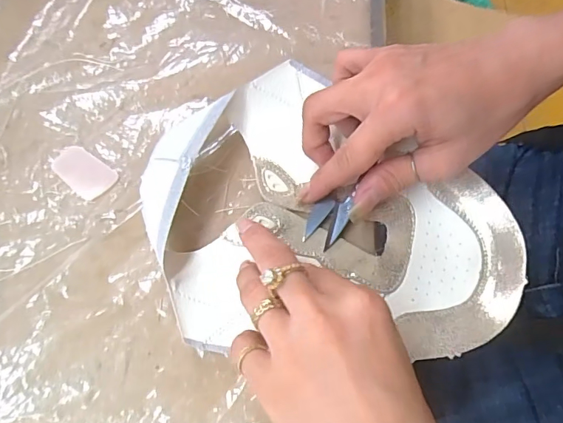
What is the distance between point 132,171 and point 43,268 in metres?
0.077

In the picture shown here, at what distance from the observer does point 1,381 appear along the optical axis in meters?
0.234

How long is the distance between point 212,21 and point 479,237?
0.234m

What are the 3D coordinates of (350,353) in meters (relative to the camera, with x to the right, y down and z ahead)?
(0.027, 0.057, 0.181)

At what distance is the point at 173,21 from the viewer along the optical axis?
0.328 m

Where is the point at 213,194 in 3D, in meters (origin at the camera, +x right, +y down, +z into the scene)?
(-0.043, -0.011, 0.287)

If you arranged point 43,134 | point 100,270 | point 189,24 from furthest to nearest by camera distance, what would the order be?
point 189,24 → point 43,134 → point 100,270

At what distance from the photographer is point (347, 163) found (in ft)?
0.817

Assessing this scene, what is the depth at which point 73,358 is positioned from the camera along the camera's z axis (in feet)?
0.802

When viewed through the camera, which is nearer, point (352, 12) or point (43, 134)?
point (43, 134)

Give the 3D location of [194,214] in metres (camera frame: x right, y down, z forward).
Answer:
(-0.054, 0.002, 0.283)

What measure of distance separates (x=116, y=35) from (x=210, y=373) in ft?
0.781

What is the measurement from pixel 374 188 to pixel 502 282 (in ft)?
0.311

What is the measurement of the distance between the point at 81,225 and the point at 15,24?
0.165 meters

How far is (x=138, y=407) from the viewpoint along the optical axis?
24.2cm

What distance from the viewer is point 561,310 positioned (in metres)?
0.323

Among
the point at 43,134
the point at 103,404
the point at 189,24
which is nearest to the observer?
the point at 103,404

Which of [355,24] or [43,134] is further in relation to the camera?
[355,24]

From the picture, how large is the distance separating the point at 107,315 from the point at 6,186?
10.8 centimetres

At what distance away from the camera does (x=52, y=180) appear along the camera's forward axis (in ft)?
0.938

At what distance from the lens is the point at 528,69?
9.15 inches

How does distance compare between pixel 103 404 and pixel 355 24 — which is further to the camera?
pixel 355 24

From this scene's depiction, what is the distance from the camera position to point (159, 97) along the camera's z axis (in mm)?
306
